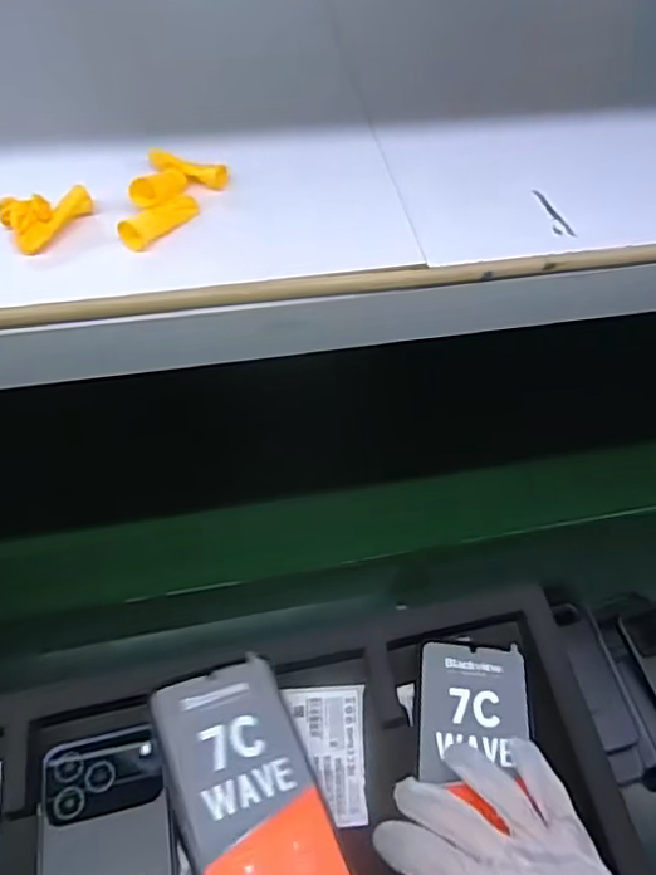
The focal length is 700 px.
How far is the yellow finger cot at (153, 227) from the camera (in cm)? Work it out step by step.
Edges: (121, 243), (196, 199)
Physical span ~ 5.7 cm
Apparent span = sqrt((196 - 121)**2 + (243 - 199)**2) = 87 px
Depth = focal length * physical span / apparent span = 700 * 5.7 / 87 = 45.9 cm
